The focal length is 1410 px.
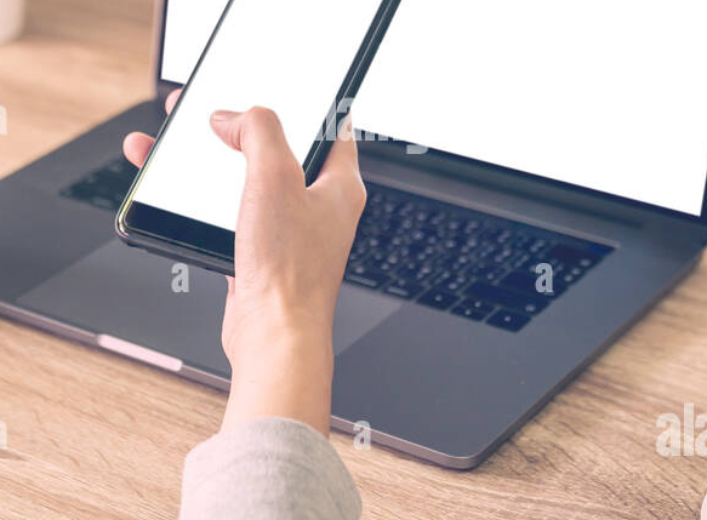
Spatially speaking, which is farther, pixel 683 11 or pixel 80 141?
pixel 80 141

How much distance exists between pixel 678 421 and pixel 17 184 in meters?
0.52

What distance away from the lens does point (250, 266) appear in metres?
0.73

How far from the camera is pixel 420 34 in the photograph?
1032 millimetres

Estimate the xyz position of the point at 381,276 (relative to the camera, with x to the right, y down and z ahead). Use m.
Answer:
(0.02, 0.01, 0.94)

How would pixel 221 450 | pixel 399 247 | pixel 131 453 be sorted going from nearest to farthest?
pixel 221 450
pixel 131 453
pixel 399 247

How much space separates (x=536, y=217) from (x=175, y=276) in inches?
10.3

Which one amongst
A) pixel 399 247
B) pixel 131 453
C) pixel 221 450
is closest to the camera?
pixel 221 450

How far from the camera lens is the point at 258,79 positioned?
863 millimetres

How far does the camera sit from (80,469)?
0.79 meters

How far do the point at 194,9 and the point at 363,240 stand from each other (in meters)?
0.27

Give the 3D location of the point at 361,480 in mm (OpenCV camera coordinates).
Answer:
(5, 121, 784)

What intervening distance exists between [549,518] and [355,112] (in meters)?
0.41

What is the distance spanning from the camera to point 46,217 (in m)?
1.02

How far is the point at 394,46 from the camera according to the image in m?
1.05

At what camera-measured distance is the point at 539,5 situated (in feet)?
3.22

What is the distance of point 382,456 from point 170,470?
0.39ft

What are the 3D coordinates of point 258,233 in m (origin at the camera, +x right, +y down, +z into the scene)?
(-0.05, -0.01, 0.72)

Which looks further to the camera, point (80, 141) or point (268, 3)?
point (80, 141)

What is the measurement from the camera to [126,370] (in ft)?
2.88

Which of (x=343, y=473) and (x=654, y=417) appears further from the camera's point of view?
(x=654, y=417)

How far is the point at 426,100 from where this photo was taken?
3.44 ft

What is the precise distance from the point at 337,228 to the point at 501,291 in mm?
204
